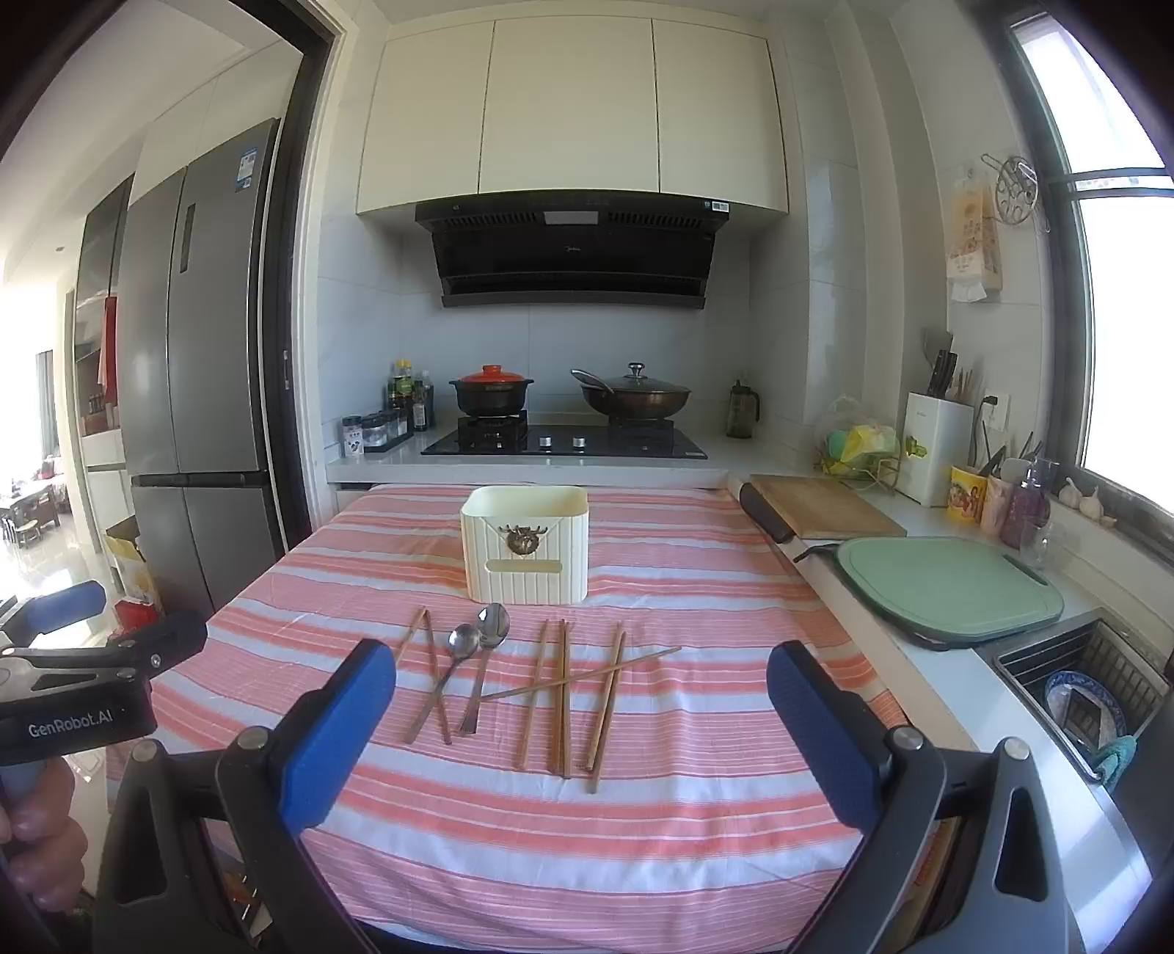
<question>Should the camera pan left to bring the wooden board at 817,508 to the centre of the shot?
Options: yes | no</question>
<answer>no</answer>
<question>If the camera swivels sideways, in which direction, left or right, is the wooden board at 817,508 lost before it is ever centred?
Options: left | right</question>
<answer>left</answer>
